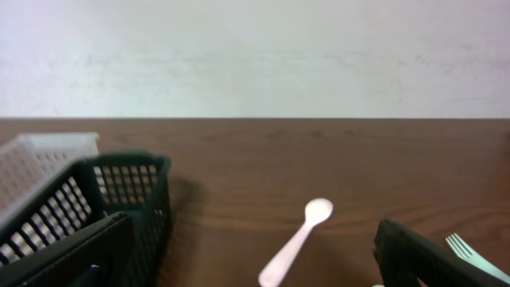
- If the spoon at pixel x=319, y=206 slid a bit leftward in the camera's view, would the room between it and the gripper become smaller or larger?
- smaller
- If the left and right halves of the photo were swapped, would the part of the dark basket at pixel x=110, y=183 end up in the right half?
- yes
- To shift the view from the white plastic fork at pixel x=459, y=246 toward the spoon at pixel x=319, y=206, should the camera pan left or right?
- left
- If the white plastic fork at pixel x=459, y=246 is the target, which direction of camera turn would worsen the aim, right or left?
- left
